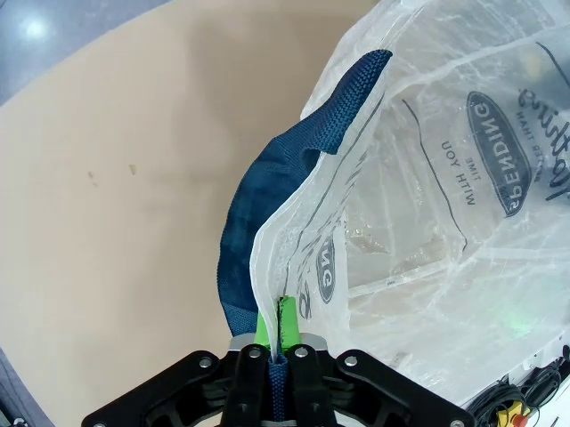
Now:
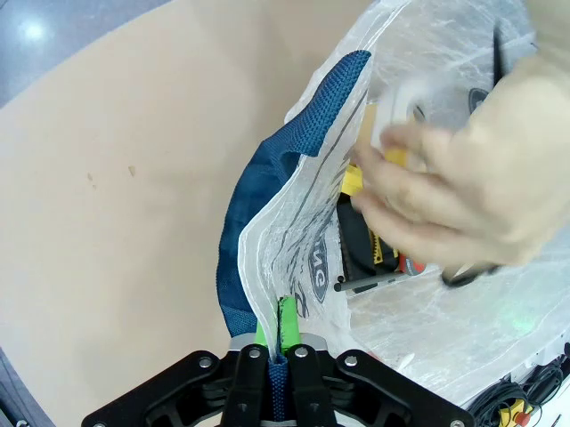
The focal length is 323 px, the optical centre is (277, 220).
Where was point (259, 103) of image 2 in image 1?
[260, 103]
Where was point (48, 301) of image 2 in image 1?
[47, 299]
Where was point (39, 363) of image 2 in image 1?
[37, 361]
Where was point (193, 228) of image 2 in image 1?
[193, 227]
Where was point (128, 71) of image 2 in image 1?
[129, 70]
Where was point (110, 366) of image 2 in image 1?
[109, 365]
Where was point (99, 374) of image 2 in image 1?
[97, 373]
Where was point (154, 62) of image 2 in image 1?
[155, 61]
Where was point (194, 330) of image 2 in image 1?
[193, 330]
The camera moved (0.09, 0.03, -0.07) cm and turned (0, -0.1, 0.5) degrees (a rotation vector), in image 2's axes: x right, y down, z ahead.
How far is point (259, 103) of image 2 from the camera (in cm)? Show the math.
Same point in image 1: (260, 103)
Lens distortion: small
Corrected for the turn = (260, 103) rotated by (0, 0.1, -0.5) degrees = (260, 103)
Parallax in x = 260 - 259 = 1 px, too small to triangulate
Depth ≈ 36.1 cm
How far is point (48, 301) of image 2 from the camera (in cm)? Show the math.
Same point in image 1: (47, 299)
Lens distortion: too large to triangulate
Depth ≈ 34.1 cm
